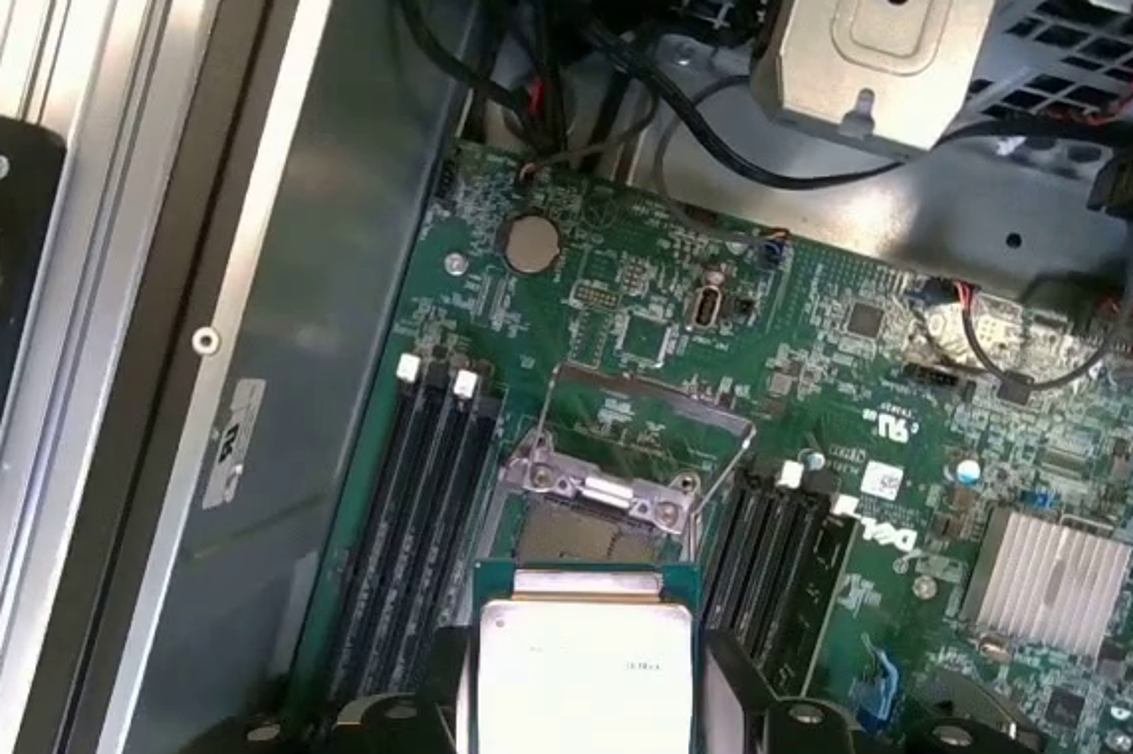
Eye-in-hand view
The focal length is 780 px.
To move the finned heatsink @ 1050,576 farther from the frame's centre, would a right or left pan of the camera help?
Left.

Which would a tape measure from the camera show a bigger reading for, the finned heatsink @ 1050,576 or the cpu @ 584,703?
The finned heatsink.

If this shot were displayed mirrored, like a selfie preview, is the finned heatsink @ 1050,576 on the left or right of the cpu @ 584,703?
Left.

